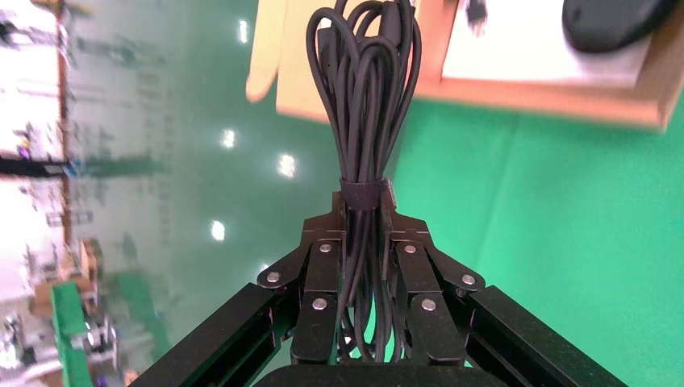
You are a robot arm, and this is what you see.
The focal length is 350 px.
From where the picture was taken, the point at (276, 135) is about 0.52 m away.
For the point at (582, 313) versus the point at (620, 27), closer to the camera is the point at (620, 27).
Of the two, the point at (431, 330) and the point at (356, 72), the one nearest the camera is the point at (431, 330).
